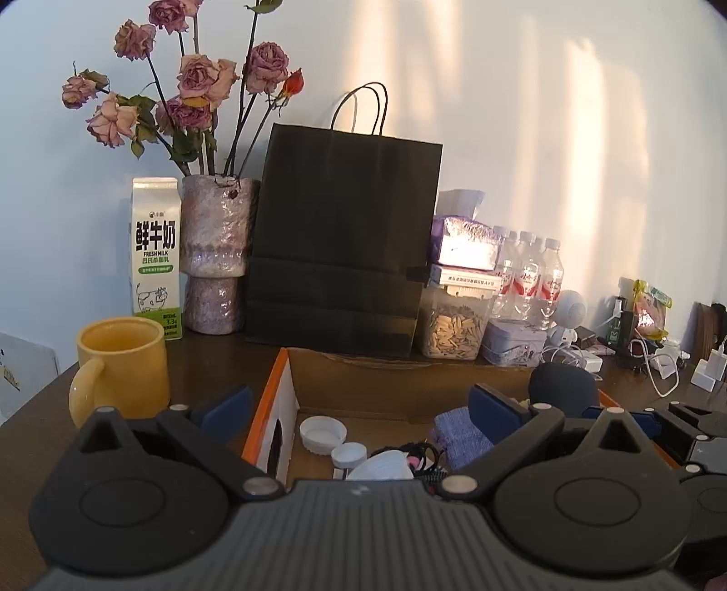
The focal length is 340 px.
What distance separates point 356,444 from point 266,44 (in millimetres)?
467

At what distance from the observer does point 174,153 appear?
40.3 centimetres

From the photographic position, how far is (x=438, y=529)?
47 millimetres

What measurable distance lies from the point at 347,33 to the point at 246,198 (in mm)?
378

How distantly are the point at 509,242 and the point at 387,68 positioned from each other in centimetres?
39.7

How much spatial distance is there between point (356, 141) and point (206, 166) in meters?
0.221

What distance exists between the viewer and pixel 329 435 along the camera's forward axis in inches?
11.09

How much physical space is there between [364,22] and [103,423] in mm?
702

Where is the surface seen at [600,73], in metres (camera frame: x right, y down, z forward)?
(0.591, -0.570, 0.531)

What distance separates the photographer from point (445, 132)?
1.814ft

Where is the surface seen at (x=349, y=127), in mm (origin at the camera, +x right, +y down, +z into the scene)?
(-21, -306, 533)

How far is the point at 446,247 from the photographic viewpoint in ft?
1.522

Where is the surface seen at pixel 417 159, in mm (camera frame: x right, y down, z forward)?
(80, -207, 450)

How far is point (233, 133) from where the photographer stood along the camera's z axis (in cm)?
48.1

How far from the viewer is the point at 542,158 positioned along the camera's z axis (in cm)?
58.0

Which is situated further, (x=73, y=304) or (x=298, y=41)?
(x=73, y=304)

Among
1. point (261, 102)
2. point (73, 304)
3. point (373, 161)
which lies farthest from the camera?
point (73, 304)

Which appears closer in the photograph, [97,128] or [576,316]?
[97,128]

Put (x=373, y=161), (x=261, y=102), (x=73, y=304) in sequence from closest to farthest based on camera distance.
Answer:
(x=373, y=161), (x=261, y=102), (x=73, y=304)

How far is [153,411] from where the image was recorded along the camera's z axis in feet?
0.892

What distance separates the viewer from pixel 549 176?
0.591m

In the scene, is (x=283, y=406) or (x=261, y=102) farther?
(x=261, y=102)

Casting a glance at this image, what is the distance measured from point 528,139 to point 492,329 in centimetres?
39.2
